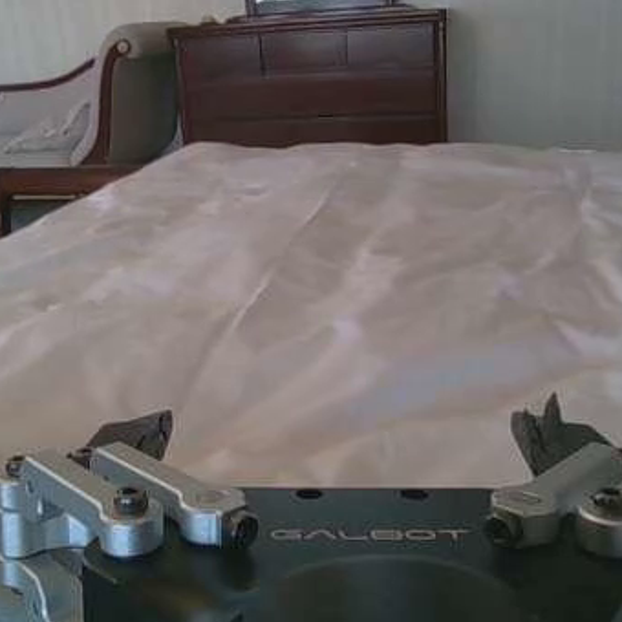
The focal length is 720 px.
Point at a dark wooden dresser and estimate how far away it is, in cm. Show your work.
Pixel: (324, 77)
Endpoints: (178, 79), (444, 75)
Size in the image = √((444 - 178)² + (79 - 75)²) = 266 px
True size ≈ 112.4 cm
Depth = focal length × true size / size in the image = 720 × 112.4 / 266 = 304.2 cm
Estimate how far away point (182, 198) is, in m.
1.217
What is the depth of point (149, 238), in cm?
101.6
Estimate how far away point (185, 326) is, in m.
0.693
